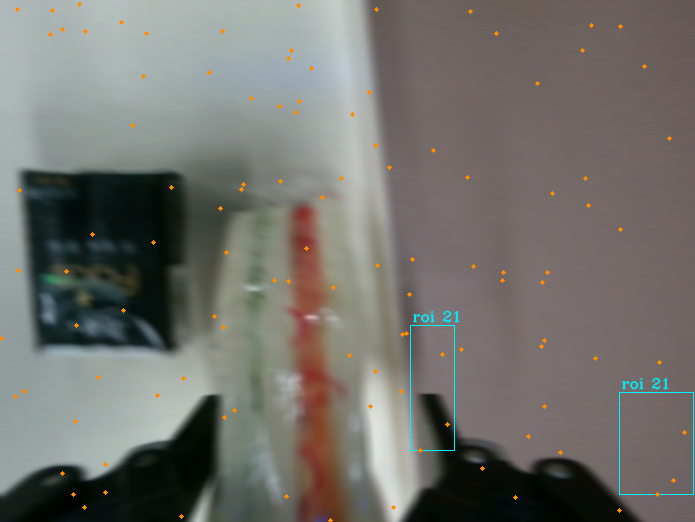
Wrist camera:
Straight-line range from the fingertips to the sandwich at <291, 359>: 38 millimetres.
